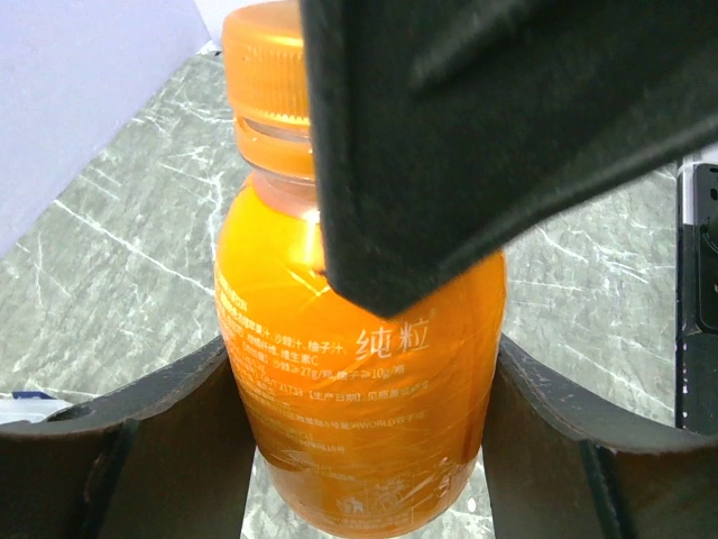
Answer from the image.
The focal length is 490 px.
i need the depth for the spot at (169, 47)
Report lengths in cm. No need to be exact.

76

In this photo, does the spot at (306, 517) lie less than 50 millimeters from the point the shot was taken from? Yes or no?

No.

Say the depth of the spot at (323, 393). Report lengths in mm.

88

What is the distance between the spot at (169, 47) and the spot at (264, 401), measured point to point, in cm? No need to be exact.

80

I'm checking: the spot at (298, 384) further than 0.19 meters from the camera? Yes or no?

No.

